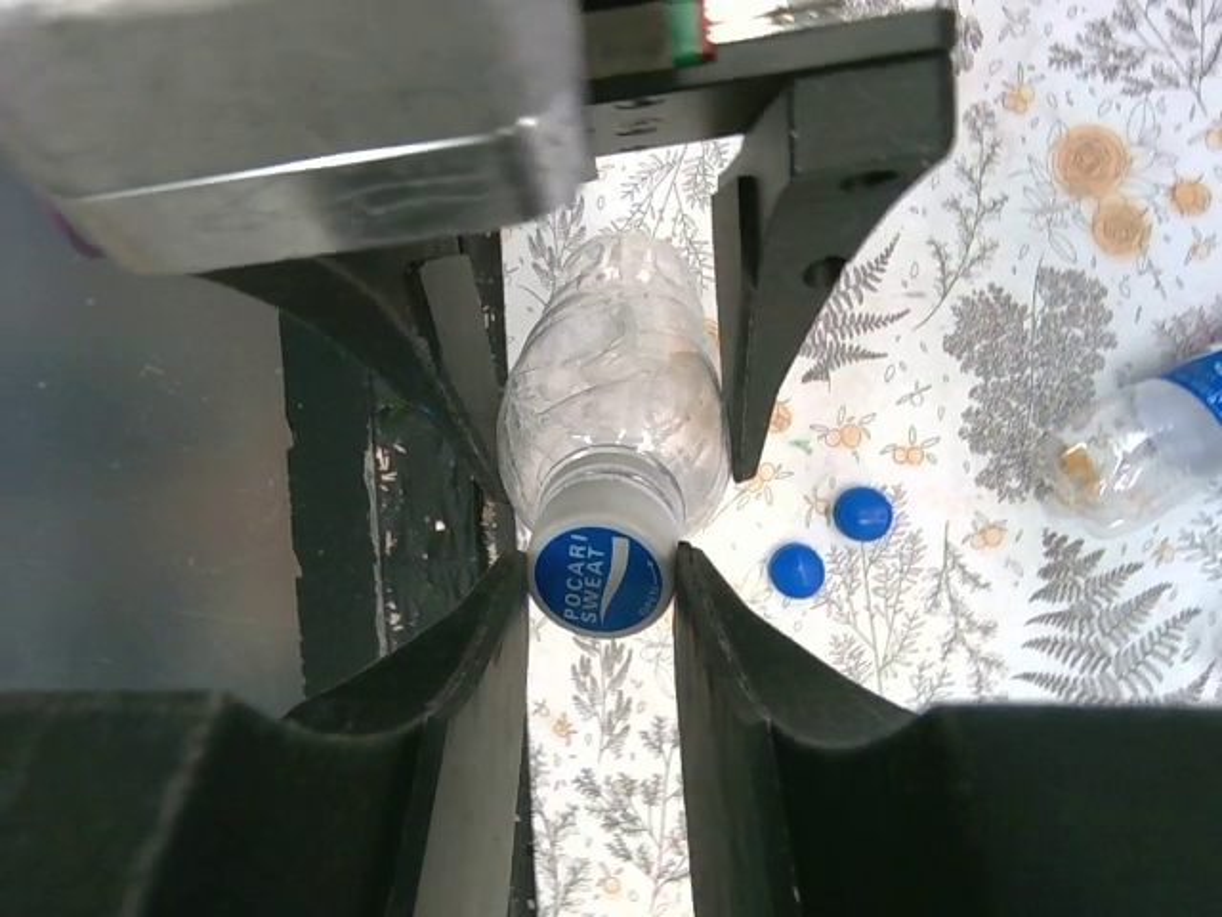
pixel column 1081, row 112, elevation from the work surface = 0 mm
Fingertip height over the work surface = 290 mm
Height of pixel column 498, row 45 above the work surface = 394 mm
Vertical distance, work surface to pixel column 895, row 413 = 0 mm
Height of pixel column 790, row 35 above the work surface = 344 mm
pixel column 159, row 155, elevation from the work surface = 393 mm
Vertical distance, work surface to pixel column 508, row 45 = 393 mm
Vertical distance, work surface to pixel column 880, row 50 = 343 mm
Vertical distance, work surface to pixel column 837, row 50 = 343 mm
